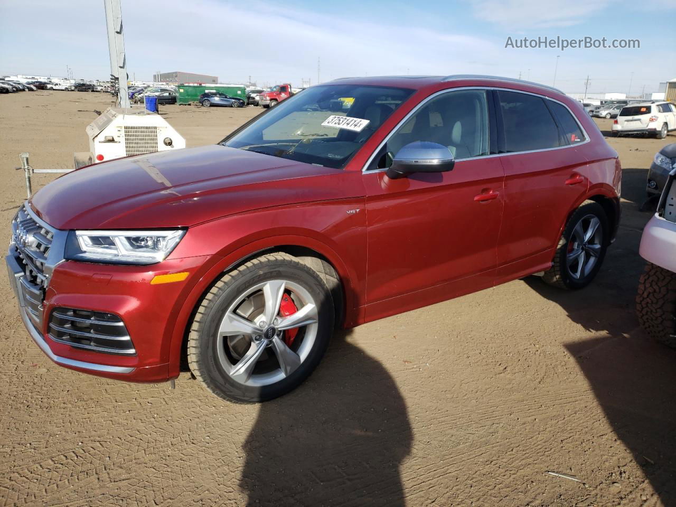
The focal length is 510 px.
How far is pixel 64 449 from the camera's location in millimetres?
2467

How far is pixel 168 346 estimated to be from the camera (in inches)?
97.2

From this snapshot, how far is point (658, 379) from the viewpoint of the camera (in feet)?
10.9

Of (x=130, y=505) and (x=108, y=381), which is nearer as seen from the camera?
(x=130, y=505)

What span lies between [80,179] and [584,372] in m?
3.46

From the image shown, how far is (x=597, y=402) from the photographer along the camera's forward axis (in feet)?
9.98

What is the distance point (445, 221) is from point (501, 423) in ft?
4.20

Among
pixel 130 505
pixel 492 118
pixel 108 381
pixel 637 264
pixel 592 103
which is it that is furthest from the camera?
pixel 592 103

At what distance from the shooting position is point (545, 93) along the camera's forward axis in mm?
4215

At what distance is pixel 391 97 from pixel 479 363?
190 cm

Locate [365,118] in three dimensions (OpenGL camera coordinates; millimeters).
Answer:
(179, 893, -3330)

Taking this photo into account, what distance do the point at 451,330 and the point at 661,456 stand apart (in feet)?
5.18

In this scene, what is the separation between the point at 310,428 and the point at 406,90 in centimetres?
225

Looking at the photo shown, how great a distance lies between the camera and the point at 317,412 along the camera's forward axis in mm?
2824

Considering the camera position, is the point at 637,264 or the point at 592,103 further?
the point at 592,103

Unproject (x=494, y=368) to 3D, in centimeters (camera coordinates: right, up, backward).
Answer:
(104, -77, -338)

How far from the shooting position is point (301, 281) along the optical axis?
2.78 m

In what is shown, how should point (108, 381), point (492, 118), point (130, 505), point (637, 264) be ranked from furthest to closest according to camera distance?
1. point (637, 264)
2. point (492, 118)
3. point (108, 381)
4. point (130, 505)

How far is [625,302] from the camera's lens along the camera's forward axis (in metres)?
4.50

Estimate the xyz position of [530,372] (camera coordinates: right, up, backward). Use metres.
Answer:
(1.28, -0.79, -3.35)

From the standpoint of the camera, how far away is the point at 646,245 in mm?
3148

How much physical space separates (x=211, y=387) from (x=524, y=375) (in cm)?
200

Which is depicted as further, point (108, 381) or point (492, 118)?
point (492, 118)
